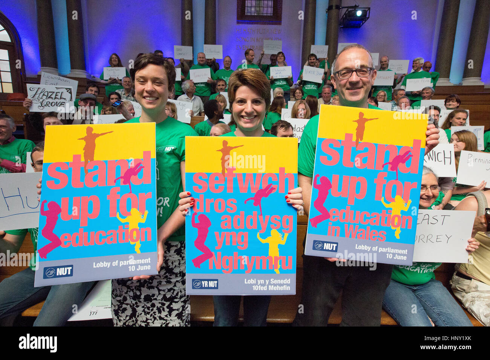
Operator: Check whether the handwritten placard seen at (443, 235) measures more than 0.2 meters from side to side. Reply YES or NO.
Robot: YES.
Operator: Tell me if the dark trousers seen at (351, 287) would slide into a 0.15 meters opening without touching the sides. Reply YES or NO.
Robot: NO.
Operator: So how far away from us is the handwritten placard seen at (443, 235) in this picture? (in m)
Robot: 1.44
